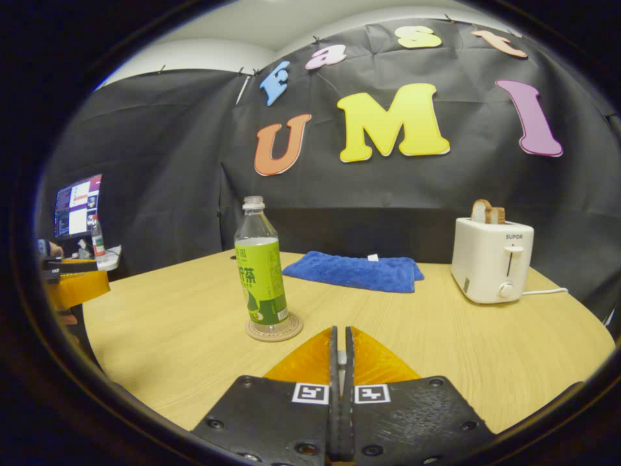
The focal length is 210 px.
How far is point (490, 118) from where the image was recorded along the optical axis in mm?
312

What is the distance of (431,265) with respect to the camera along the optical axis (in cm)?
50.9

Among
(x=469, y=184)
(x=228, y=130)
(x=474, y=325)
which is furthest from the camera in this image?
(x=228, y=130)

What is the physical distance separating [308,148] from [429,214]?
20.48 inches

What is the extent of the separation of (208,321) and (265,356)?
146 mm

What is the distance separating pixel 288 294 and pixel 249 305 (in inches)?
6.04

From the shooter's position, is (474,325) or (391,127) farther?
(391,127)

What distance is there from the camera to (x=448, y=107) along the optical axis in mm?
396

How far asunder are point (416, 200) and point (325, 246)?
0.355 metres

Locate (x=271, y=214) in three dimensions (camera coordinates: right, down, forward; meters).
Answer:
(-0.167, -0.088, 0.859)

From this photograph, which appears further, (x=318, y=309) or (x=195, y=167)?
(x=195, y=167)

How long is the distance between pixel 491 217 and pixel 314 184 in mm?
573

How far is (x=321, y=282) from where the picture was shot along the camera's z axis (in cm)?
47.7

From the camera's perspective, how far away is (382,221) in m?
0.583

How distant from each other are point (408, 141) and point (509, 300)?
21.26 inches

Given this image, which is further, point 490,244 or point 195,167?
point 195,167

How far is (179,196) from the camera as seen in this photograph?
957 millimetres

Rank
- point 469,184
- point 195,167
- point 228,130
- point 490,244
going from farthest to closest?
point 228,130, point 195,167, point 469,184, point 490,244

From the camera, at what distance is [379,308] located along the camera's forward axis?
1.065ft

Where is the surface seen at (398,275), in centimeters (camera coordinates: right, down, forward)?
(20.4, 11.4, 44.3)

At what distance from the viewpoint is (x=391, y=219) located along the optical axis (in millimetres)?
565

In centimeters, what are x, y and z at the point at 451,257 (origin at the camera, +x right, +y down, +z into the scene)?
(39.7, 7.8, 48.0)

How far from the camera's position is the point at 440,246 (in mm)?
493
